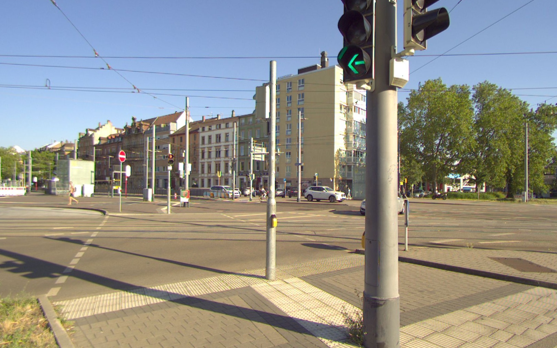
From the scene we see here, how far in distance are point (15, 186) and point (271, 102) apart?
5019cm

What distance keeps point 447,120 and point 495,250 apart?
5012 centimetres

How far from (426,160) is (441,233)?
51.2 meters

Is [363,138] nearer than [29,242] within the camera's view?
Yes

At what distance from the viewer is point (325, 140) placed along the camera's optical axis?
61.8m

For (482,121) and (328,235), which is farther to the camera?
(482,121)

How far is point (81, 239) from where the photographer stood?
29.2 feet

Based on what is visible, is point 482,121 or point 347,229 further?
point 482,121

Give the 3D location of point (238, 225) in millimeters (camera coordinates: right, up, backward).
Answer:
(-1479, -1845, -12662)

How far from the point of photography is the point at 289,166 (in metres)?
66.9

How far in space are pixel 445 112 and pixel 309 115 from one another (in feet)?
76.7

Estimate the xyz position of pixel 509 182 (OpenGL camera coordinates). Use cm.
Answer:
(4440, -161, -6455)

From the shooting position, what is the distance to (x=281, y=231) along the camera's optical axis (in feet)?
35.9

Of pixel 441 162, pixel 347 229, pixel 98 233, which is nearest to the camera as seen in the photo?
pixel 98 233

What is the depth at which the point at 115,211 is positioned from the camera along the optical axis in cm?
1711

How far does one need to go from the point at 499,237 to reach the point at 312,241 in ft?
19.1

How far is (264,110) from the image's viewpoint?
5.83 metres

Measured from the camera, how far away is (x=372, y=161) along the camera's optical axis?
304 cm

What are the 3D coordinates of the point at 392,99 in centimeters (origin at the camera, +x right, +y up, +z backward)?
(103, 65, -308)

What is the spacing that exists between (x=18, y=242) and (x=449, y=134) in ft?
188

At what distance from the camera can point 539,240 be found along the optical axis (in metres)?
9.67

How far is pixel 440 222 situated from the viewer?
573 inches

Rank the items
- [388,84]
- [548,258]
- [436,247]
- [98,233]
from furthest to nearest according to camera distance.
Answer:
[98,233]
[436,247]
[548,258]
[388,84]
